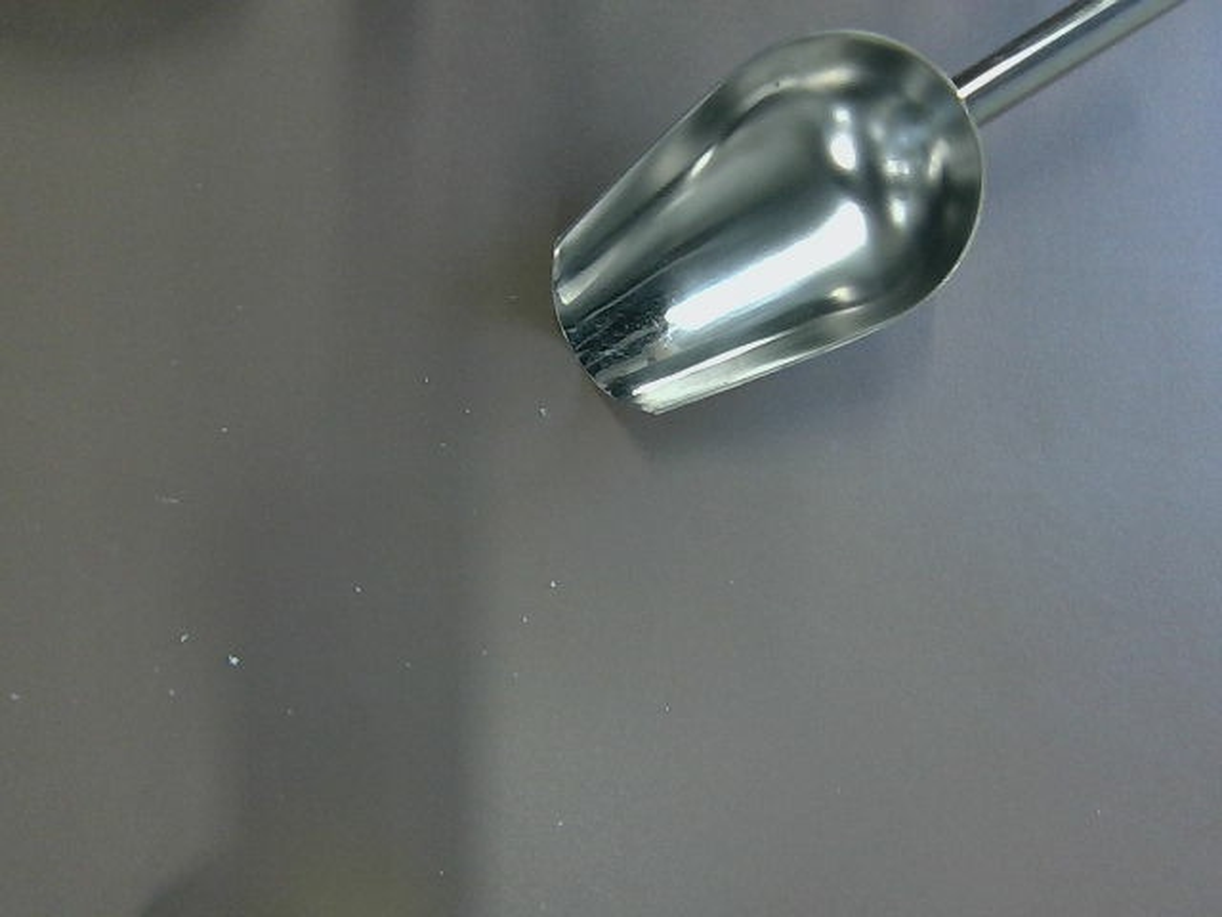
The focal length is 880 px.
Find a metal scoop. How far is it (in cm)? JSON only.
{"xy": [783, 213], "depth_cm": 30.0}
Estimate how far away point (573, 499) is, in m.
0.322
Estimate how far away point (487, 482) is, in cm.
32.1
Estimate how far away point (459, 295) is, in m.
0.322
